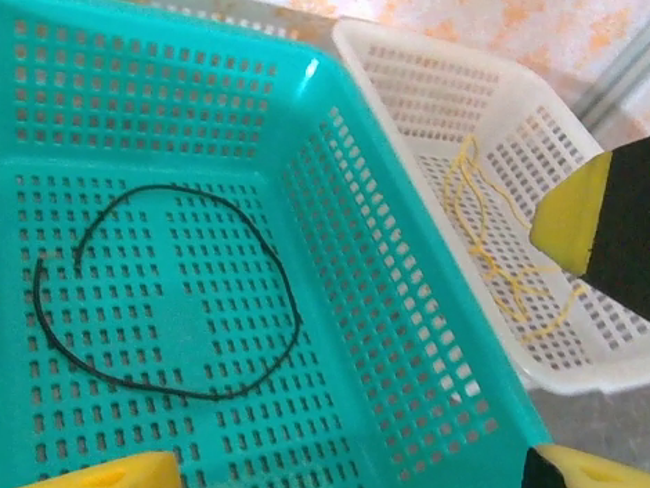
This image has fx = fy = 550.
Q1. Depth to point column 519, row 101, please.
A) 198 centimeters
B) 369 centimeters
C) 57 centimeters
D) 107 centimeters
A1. C

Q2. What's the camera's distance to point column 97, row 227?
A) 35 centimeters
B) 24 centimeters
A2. A

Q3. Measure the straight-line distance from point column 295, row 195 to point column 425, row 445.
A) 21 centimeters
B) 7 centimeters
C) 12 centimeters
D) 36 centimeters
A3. A

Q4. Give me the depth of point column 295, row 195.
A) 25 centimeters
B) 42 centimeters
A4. B

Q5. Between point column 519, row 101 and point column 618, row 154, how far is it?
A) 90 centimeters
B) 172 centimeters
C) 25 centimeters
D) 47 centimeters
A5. D

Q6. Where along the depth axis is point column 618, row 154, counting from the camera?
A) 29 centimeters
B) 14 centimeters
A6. B

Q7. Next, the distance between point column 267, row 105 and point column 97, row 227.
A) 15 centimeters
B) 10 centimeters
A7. A

